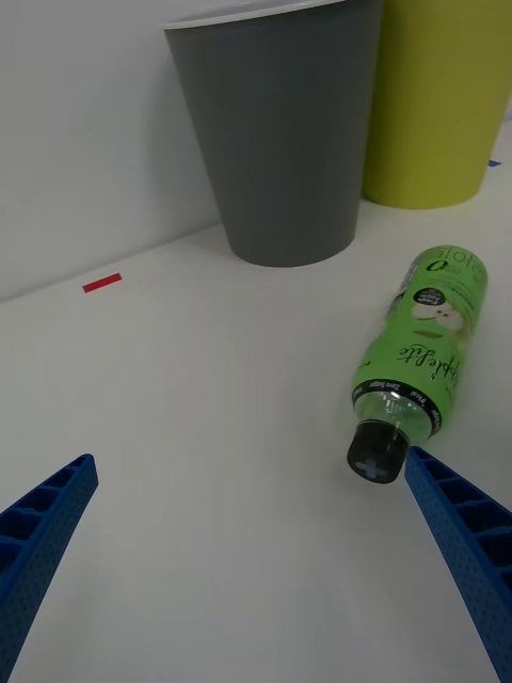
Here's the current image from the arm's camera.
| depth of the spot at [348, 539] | 23.7 cm |
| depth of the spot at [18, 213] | 46.2 cm |
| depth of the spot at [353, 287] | 42.1 cm |
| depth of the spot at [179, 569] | 23.9 cm |
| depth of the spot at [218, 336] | 39.5 cm |
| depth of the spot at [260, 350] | 37.0 cm |
